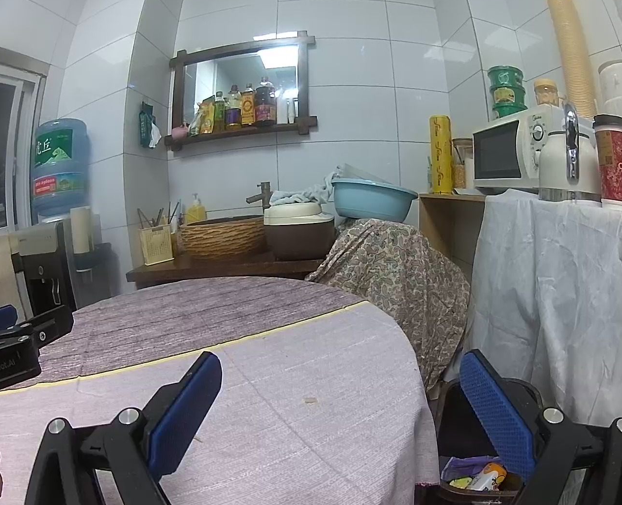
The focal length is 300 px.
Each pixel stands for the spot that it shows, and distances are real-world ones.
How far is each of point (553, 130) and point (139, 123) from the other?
149.9 centimetres

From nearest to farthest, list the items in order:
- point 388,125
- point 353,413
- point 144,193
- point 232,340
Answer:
point 353,413
point 232,340
point 144,193
point 388,125

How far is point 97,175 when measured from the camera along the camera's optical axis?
1003mm

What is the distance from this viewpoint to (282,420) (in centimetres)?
26.9

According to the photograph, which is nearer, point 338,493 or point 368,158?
point 338,493

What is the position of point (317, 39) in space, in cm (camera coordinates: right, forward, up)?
(0.3, 125.2, 109.3)

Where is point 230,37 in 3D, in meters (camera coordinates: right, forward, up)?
(-0.462, 1.250, 1.149)

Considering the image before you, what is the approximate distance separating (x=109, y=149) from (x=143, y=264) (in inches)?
20.46

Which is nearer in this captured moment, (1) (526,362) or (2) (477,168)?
(1) (526,362)

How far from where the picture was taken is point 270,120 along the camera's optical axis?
48.99 inches

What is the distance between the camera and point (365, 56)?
4.152 ft

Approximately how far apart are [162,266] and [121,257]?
0.209 m

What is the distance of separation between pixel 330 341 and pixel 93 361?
0.396 metres

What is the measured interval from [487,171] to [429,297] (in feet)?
1.652

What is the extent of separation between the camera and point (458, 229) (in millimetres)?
1299

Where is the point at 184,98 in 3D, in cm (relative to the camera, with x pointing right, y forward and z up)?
(-67.9, 131.5, 80.6)

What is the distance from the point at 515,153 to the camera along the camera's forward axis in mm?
707

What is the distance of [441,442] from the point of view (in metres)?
0.531

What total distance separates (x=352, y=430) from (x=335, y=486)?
0.071 meters

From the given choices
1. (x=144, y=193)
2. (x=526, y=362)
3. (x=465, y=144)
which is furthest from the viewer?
(x=144, y=193)

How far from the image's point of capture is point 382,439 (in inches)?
9.12

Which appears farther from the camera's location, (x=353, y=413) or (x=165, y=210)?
(x=165, y=210)

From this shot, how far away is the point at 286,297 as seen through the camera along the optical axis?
2.064 feet
